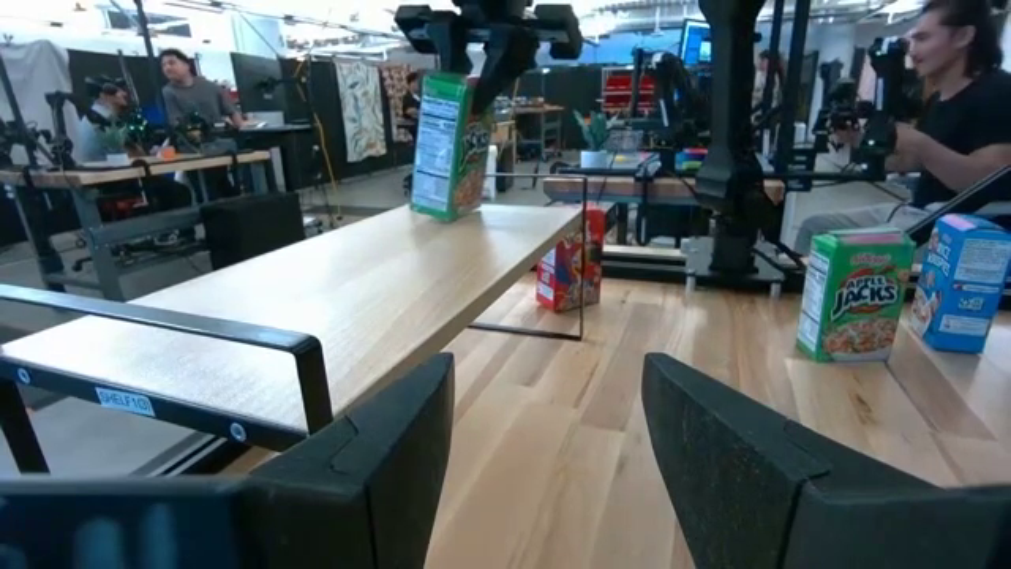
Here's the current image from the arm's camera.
Query: Which way must the blue cereal box at (967,258) move to reach the red box at (559,267), left or right? Return JSON.
Result: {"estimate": "left"}
Query: Without touching the camera, which way should the green cereal box at (861,258) be moved sideways so that it's centred horizontally in the frame? Return JSON.
Result: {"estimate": "left"}
